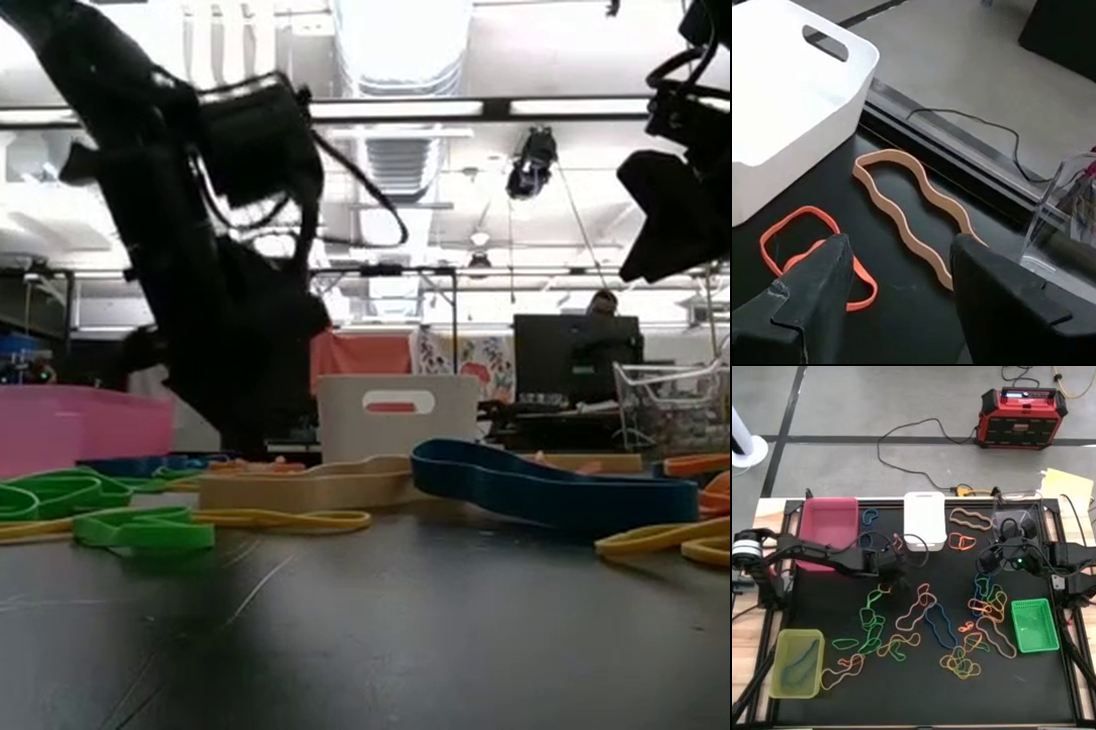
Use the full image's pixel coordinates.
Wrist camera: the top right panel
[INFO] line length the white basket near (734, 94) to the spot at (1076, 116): 2.047 m
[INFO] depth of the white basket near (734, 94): 0.337 m
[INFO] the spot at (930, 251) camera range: 0.288 m
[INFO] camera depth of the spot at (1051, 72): 2.346 m
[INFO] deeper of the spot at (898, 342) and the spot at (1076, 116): the spot at (1076, 116)
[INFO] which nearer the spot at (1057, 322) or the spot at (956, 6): the spot at (1057, 322)
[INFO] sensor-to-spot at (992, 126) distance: 1.867 m
